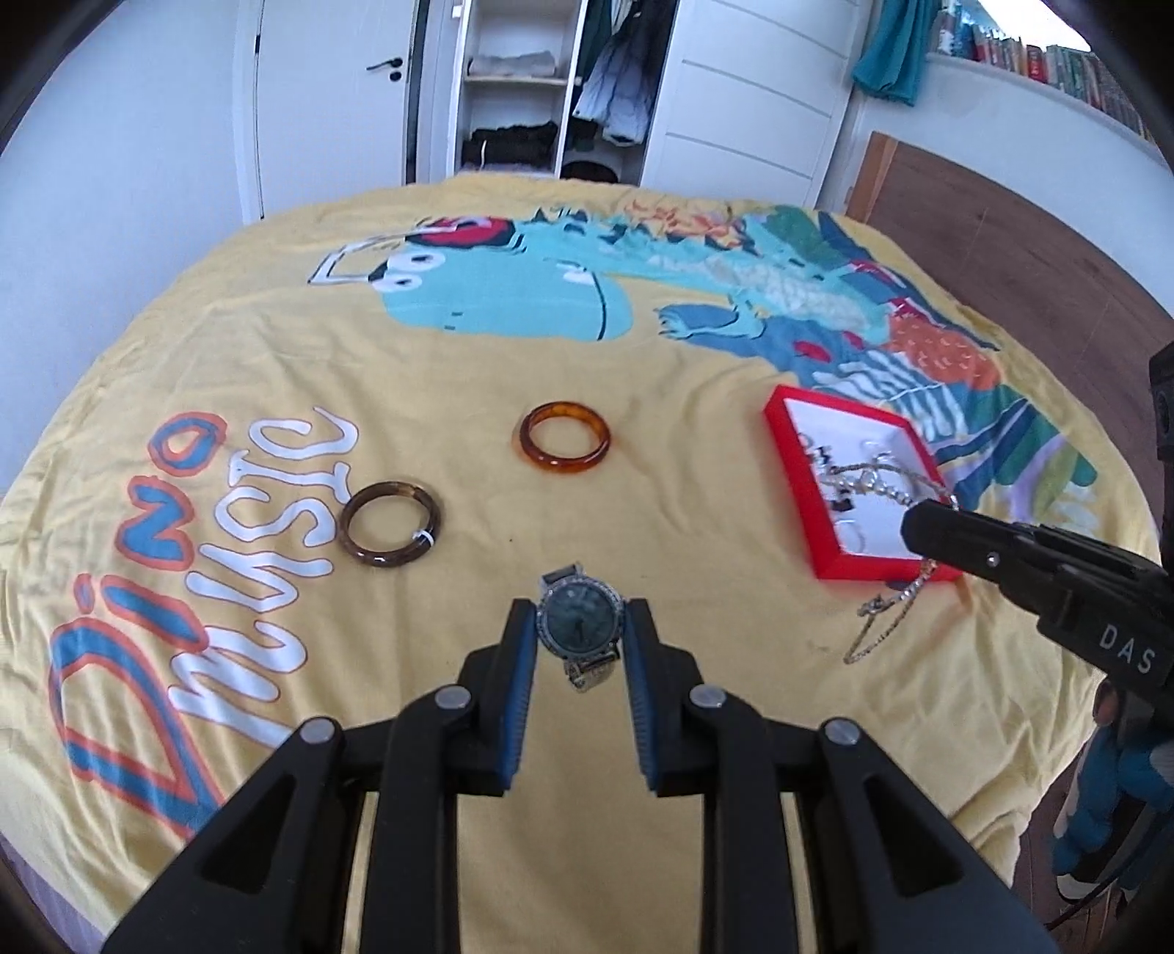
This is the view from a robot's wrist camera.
Does the watch @ column 580, row 610 fit in 4 cm of space side to side? Yes or no? Answer: Yes
Need the farther of the red box @ column 833, row 561 and the watch @ column 580, row 610 from the camera. Answer: The red box
